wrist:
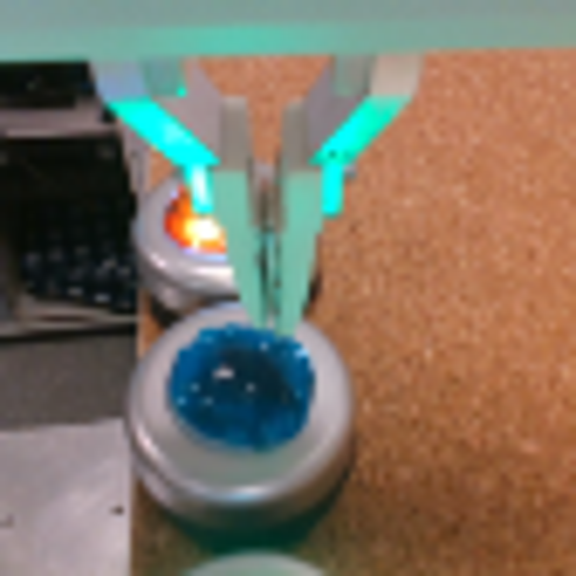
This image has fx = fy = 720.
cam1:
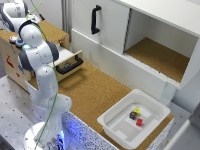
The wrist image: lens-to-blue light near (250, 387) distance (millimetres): 205
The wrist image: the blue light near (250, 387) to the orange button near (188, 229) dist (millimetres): 74
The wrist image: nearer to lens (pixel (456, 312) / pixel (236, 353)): pixel (236, 353)
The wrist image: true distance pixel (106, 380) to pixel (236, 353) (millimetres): 1707
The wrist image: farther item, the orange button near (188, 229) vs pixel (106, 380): pixel (106, 380)
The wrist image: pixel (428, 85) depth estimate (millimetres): 381
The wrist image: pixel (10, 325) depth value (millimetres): 1855
